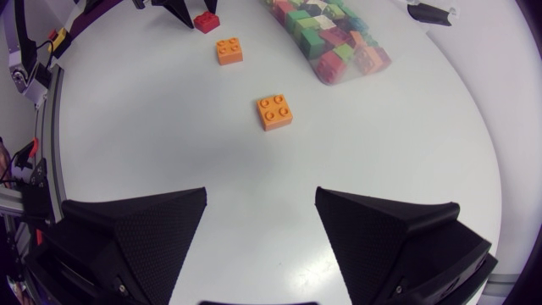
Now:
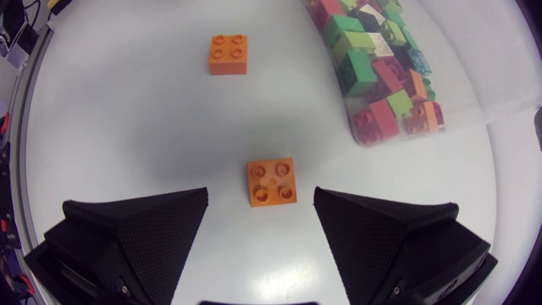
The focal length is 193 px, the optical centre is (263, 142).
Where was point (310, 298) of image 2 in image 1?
hidden
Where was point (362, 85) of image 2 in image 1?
[316, 49]
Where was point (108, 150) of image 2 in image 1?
[155, 127]
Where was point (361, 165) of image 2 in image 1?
[331, 97]
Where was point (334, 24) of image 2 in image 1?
[289, 18]
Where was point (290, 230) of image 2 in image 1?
[296, 144]
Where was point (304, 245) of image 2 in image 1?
[309, 153]
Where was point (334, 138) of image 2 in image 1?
[308, 84]
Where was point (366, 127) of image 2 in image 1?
[325, 70]
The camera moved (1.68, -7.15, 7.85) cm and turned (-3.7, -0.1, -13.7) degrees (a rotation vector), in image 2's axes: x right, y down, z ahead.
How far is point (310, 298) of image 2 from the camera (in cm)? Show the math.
Match in image 1: hidden, so can't triangulate
Depth by eye ≈ 12.4 cm
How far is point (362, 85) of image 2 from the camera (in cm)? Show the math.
Match in image 1: (316, 49)
Lens distortion: too large to triangulate
Depth by eye ≈ 13.3 cm
